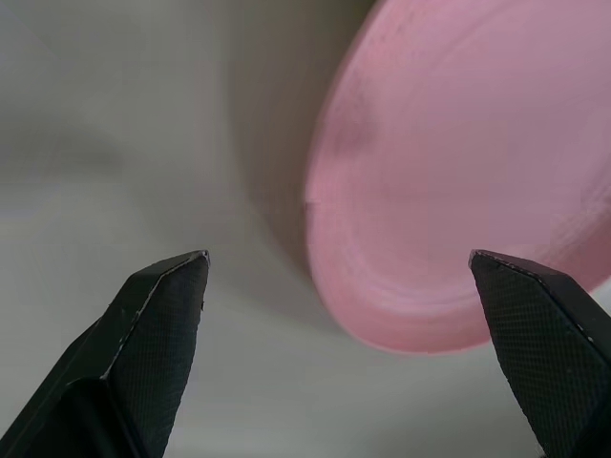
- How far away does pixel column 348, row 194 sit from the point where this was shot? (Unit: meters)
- 0.149 meters
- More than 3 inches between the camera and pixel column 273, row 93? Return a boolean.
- true
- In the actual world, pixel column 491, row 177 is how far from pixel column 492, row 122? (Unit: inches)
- 1.1 inches
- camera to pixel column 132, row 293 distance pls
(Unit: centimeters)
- 7.2 centimeters
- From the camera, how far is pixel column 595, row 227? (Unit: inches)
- 8.2 inches
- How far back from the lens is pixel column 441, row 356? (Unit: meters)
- 0.212 meters
